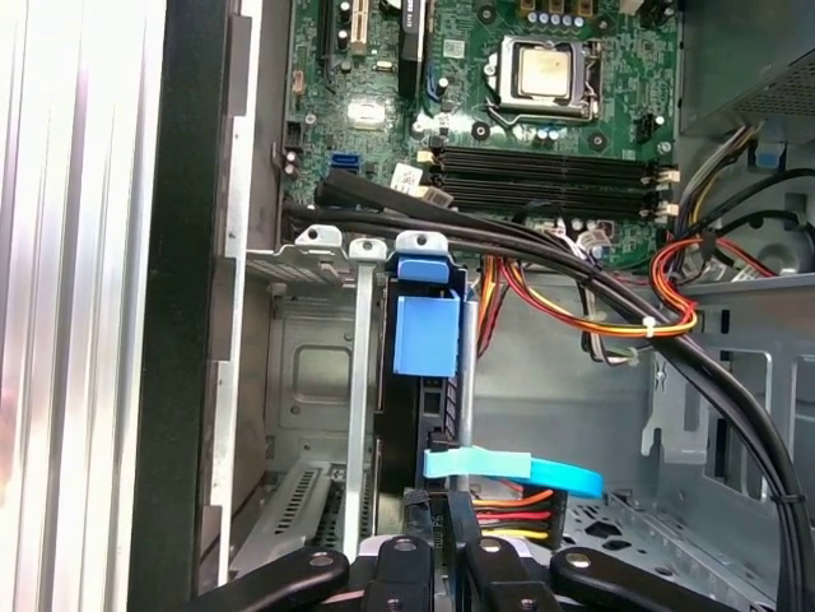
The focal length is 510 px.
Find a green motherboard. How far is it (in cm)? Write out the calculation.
Position in the image: (347, 105)
Opposite edges: (287, 102), (675, 102)
Apparent size = 675 − 287 = 388 px
Physical size ≈ 24.8 cm
Depth = focal length × physical size / apparent size = 510 × 24.8 / 388 = 32.6 cm
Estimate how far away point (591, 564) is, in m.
0.102
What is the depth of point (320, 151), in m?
0.309
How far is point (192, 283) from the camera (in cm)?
14.8
